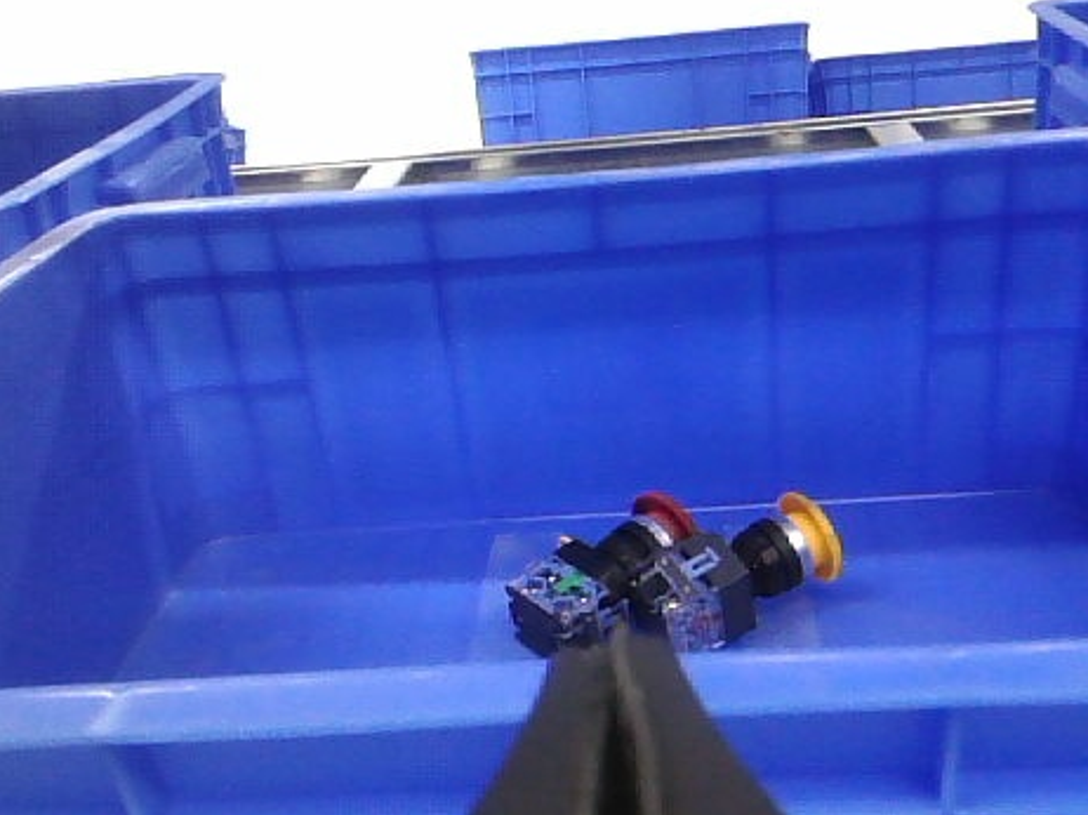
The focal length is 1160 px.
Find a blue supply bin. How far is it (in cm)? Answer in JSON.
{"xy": [726, 76], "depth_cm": 148.0}
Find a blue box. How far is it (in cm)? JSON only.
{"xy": [978, 74], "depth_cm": 179.0}
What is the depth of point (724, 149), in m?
1.133
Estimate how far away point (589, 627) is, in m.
0.441
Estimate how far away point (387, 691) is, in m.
0.192
